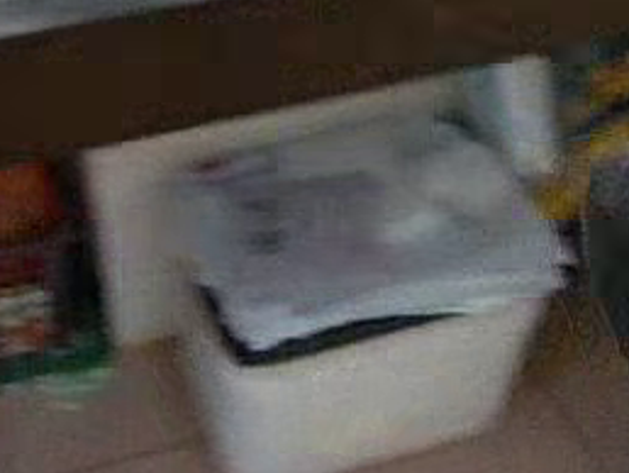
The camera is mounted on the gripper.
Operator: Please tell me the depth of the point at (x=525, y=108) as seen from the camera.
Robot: Approx. 100.3 centimetres.
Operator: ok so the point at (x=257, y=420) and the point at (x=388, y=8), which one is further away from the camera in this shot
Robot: The point at (x=257, y=420).
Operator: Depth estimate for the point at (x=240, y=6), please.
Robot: Approx. 34.1 centimetres.
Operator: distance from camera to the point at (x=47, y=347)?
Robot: Approx. 109.0 centimetres.
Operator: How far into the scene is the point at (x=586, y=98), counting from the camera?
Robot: Approx. 102.1 centimetres.
